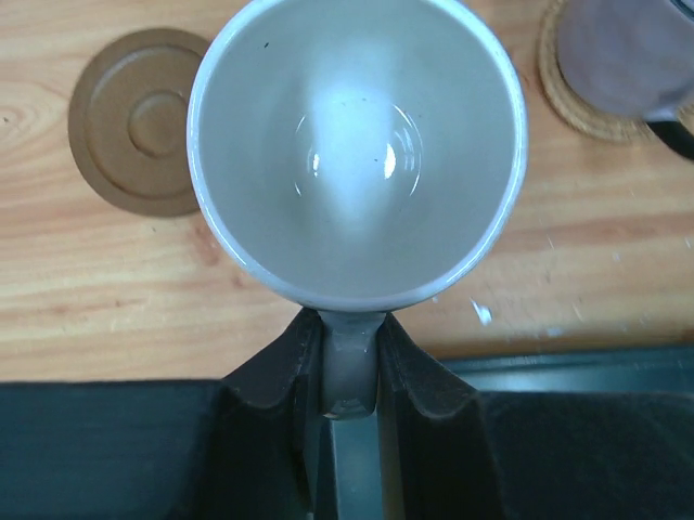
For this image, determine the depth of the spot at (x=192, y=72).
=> 24.3 cm
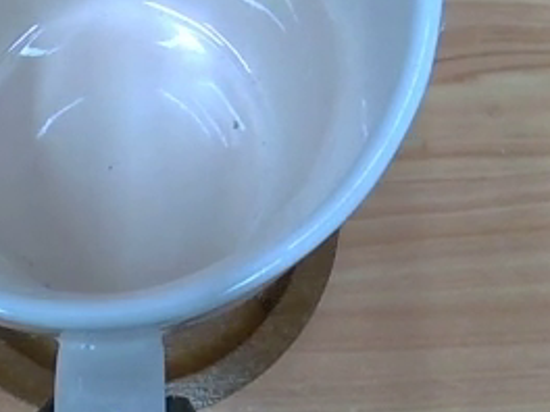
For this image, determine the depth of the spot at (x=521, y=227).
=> 23.2 cm
